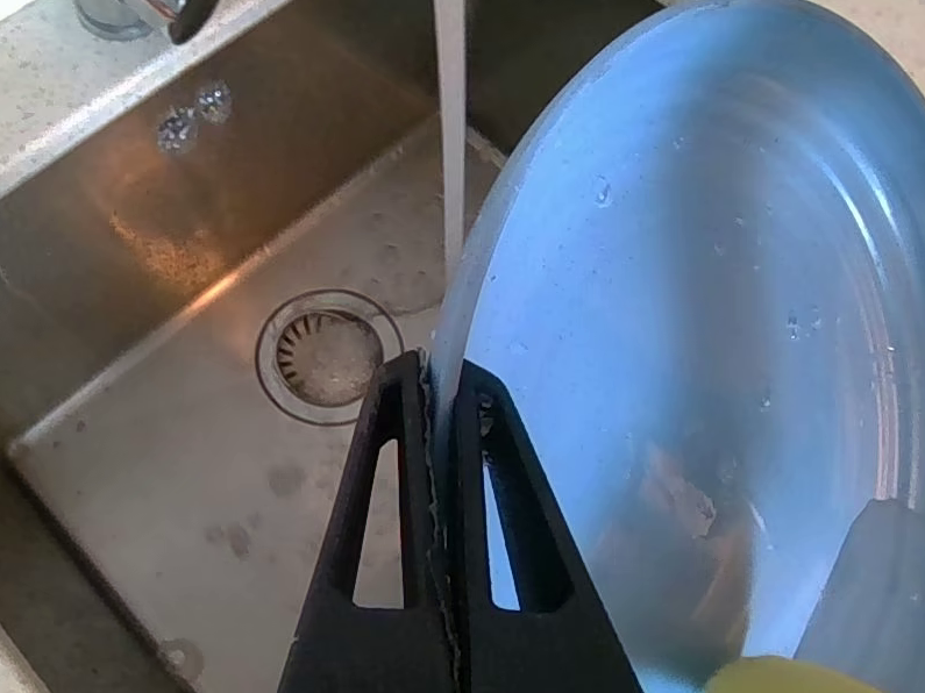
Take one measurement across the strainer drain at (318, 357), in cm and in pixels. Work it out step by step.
Actual span ≈ 11.5 cm
Opposite edges: (283, 409), (362, 296)
Span in pixels = √((362 - 283)² + (409 - 296)²) = 138 px
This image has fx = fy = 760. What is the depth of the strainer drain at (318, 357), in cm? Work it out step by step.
Distance from the camera = focal length × actual span / span in pixels = 760 × 11.5 / 138 = 63.3 cm
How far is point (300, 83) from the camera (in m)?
0.518
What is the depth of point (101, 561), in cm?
54.7
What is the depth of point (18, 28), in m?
0.439
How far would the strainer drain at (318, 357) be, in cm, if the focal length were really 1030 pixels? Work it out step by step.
Distance from the camera = focal length × actual span / span in pixels = 1030 × 11.5 / 138 = 85.8 cm
